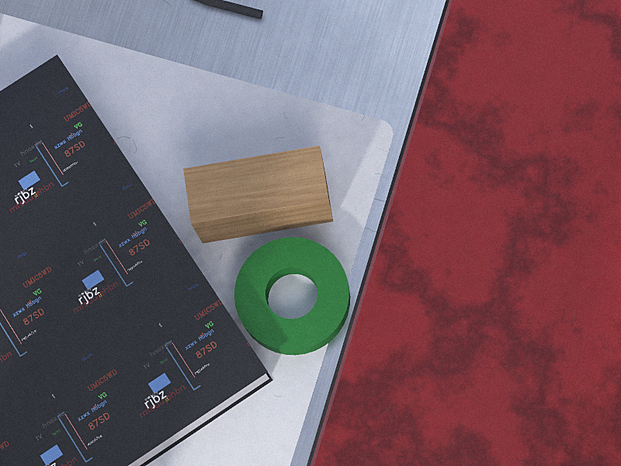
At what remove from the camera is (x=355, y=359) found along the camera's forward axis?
5.348 ft

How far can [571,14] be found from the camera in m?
1.706

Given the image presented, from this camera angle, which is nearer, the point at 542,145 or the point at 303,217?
the point at 303,217

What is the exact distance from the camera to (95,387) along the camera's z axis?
2.964 ft

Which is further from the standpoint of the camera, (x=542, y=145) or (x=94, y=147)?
(x=542, y=145)

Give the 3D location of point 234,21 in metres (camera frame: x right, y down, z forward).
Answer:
(-0.050, -0.138, 0.992)

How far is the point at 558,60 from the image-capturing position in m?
1.695

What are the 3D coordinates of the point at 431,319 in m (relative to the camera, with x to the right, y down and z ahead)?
(0.130, 0.093, 1.635)

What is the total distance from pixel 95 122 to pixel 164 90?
2.37 inches

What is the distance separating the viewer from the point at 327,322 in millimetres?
920

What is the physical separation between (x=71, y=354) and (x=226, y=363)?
0.094 m

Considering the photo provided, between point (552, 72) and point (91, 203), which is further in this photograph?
point (552, 72)

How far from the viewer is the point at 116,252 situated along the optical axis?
92.2 cm

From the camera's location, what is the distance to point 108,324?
91.2 centimetres

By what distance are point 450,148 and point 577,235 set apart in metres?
0.169

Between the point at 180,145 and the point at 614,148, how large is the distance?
0.810 meters

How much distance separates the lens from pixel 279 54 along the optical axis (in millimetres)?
984
